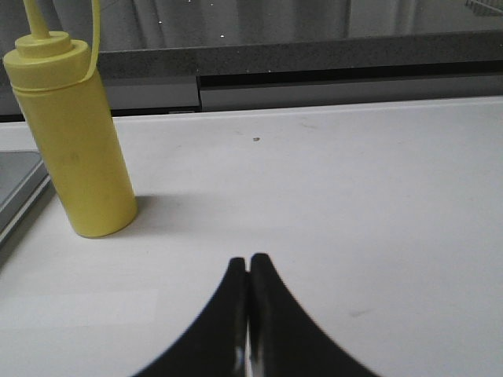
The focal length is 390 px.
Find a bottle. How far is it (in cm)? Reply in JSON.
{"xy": [58, 90], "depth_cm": 27.4}
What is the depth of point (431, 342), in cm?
25.4
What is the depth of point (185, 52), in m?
0.518
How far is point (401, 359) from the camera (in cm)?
24.6
